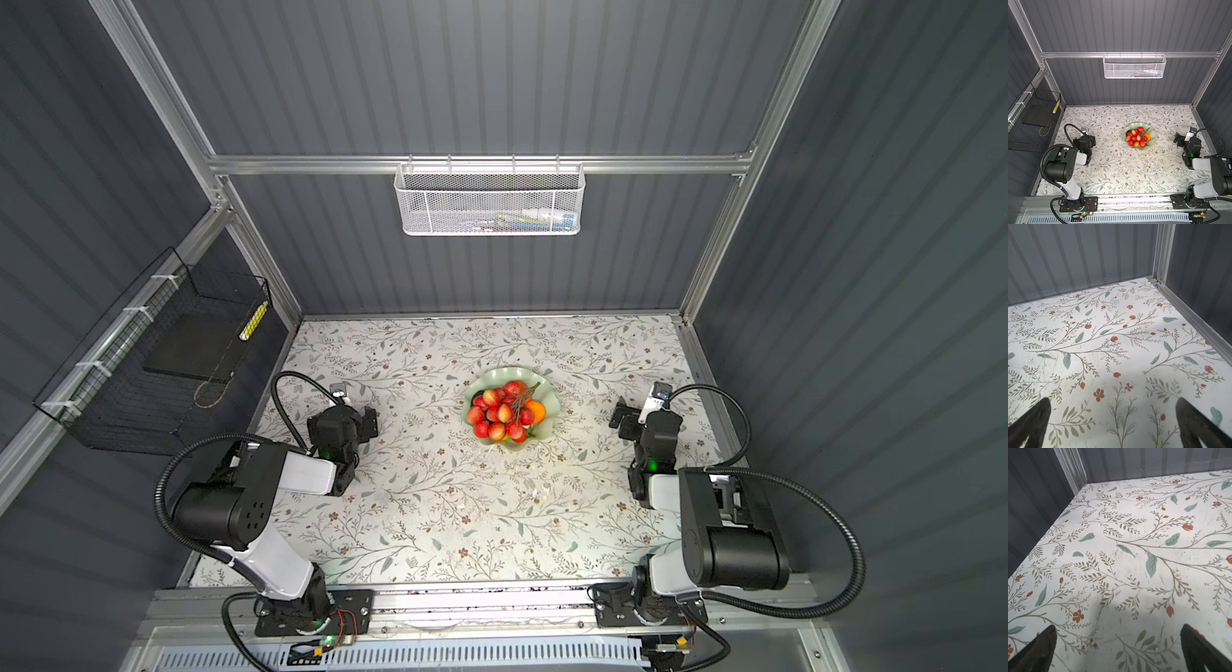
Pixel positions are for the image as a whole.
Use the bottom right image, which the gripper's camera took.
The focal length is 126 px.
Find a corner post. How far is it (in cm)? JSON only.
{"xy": [1072, 467], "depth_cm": 38.5}
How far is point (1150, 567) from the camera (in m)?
0.173
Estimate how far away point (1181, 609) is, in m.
0.135
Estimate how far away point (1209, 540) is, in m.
0.178
